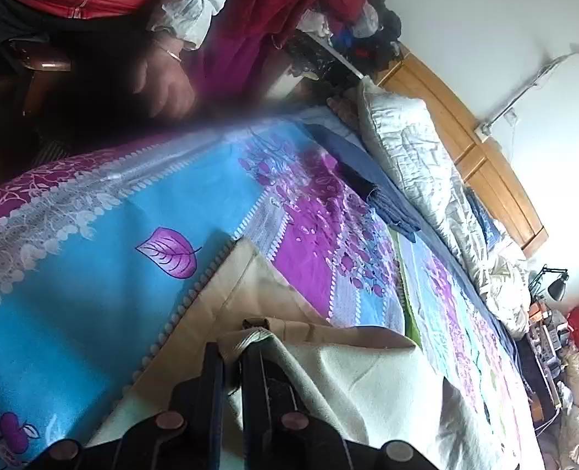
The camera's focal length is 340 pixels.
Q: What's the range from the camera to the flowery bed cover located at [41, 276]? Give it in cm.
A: 13 cm
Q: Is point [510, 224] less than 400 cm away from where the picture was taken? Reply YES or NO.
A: YES
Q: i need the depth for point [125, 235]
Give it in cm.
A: 19 cm
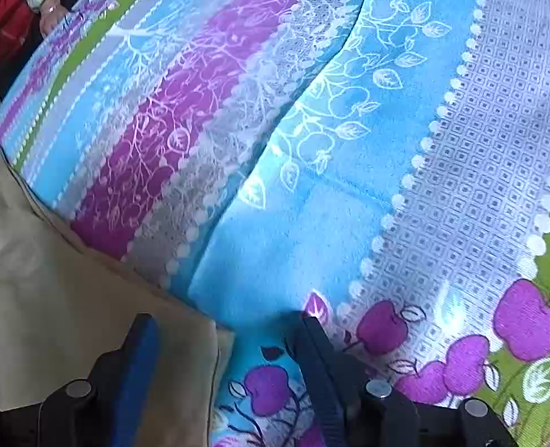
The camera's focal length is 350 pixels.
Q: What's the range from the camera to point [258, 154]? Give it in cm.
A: 17 cm
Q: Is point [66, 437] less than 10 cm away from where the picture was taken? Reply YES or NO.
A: YES
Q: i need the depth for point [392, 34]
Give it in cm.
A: 16 cm
